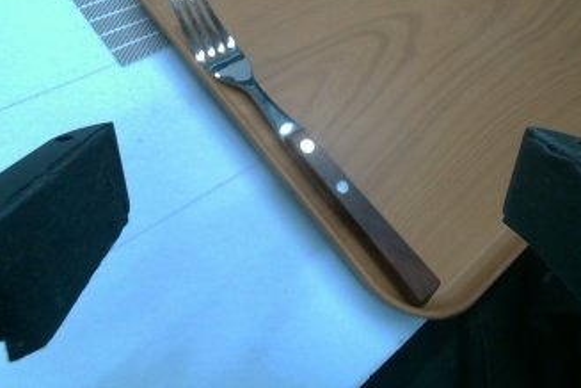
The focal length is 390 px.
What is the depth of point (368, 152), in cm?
20.6
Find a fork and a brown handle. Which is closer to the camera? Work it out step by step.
Fork: at (219, 56), depth ~ 21.5 cm
Brown handle: at (413, 276), depth ~ 17.7 cm
Comparison: 17.7 < 21.5
Answer: brown handle
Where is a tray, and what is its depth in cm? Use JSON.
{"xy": [418, 56], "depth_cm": 24.2}
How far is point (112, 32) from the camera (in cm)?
21.8
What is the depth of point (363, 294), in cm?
17.5
